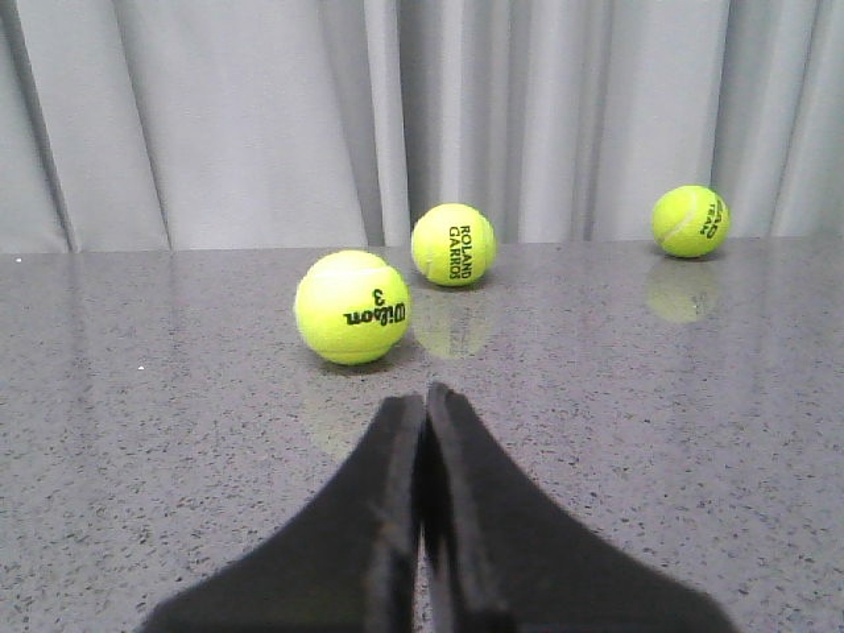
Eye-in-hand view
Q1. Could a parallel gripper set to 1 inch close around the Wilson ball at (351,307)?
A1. No

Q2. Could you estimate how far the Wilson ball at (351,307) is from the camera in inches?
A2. 14.2 inches

